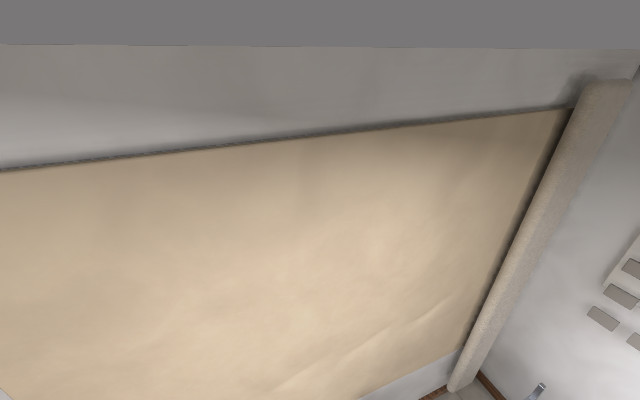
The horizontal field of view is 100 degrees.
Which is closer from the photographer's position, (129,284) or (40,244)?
(40,244)

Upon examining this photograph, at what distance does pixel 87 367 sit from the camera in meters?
0.820

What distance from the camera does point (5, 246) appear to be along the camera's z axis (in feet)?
1.945

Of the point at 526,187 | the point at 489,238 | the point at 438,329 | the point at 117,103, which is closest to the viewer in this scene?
the point at 117,103

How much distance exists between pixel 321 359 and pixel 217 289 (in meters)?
0.745

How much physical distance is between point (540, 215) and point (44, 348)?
193.0 cm

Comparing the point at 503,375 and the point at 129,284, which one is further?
the point at 503,375

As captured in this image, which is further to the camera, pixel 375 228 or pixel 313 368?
pixel 313 368

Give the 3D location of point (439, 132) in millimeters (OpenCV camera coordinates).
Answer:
(411, -232, 934)

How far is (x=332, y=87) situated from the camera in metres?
0.754

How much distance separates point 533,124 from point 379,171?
740mm

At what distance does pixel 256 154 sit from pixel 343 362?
4.059ft

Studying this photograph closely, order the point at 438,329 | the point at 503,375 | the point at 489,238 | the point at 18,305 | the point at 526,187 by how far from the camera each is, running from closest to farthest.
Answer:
the point at 18,305 < the point at 526,187 < the point at 489,238 < the point at 438,329 < the point at 503,375

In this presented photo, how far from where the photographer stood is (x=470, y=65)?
903mm

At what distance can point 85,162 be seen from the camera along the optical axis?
58.5cm

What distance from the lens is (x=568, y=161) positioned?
3.851 ft

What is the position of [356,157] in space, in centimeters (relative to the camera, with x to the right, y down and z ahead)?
(11.4, -13.3, 84.7)

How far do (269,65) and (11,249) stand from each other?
2.339 ft

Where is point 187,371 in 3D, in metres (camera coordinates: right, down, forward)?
(-0.487, 0.630, 0.998)

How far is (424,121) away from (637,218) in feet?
4.546

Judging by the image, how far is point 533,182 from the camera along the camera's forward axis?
1.328 m

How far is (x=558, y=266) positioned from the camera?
69.39 inches

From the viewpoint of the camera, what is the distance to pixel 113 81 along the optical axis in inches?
22.26
